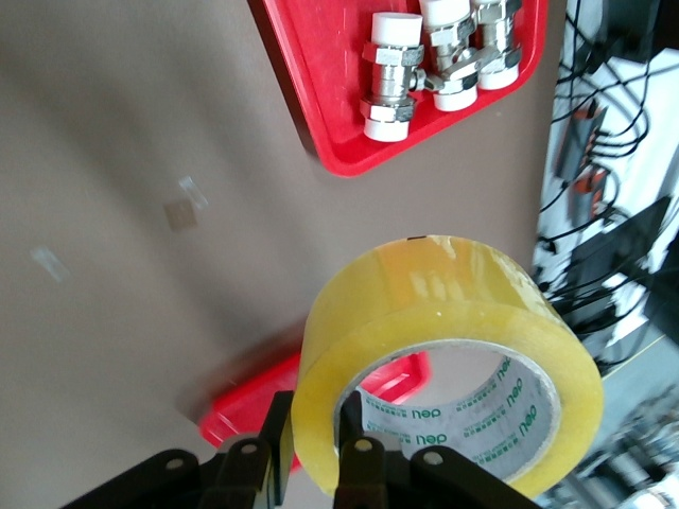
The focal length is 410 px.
the tape @ (446, 345) distance from pixel (487, 308): 1.8 cm
depth excess of pixel (157, 130) over pixel (61, 18): 6.5 cm
the tape @ (446, 345) depth (from camera): 12.9 cm
farther item, pixel (318, 241) vs pixel (487, 308): pixel (318, 241)
closer to camera (pixel (415, 309) vs pixel (226, 396)): pixel (415, 309)
pixel (566, 138) distance from viewpoint: 57.4 cm
